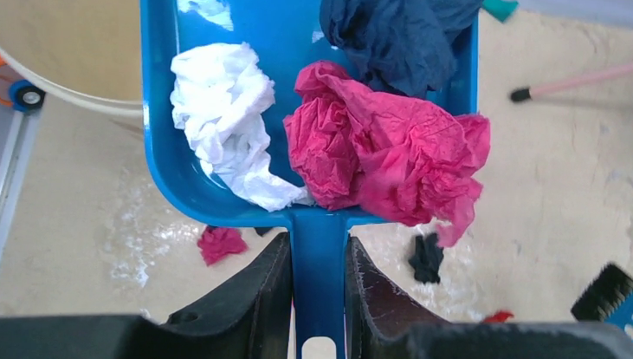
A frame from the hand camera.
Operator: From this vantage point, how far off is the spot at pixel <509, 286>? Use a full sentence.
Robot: The distance from the camera to the spot at pixel <509, 286> is 47.2 cm.
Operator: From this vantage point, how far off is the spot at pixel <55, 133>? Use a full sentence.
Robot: The distance from the camera to the spot at pixel <55, 133> is 47.0 cm.
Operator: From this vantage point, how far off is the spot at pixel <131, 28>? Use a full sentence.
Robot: The distance from the camera to the spot at pixel <131, 28> is 38.9 cm.
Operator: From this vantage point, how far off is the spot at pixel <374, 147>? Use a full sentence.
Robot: The distance from the camera to the spot at pixel <374, 147> is 11.0 cm.
